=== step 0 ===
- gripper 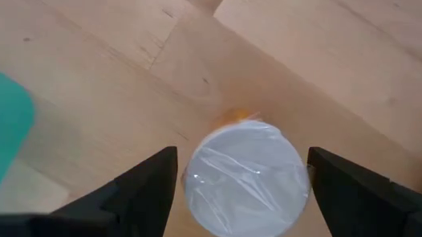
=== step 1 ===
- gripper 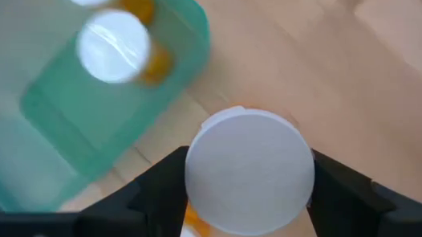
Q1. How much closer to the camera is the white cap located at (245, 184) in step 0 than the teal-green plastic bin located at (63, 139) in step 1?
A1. 14.5 centimeters.

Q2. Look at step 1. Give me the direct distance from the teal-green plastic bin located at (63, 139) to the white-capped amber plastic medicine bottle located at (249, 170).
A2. About 21.7 centimeters.

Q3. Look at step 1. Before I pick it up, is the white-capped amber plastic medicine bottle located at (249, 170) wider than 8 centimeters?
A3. No.

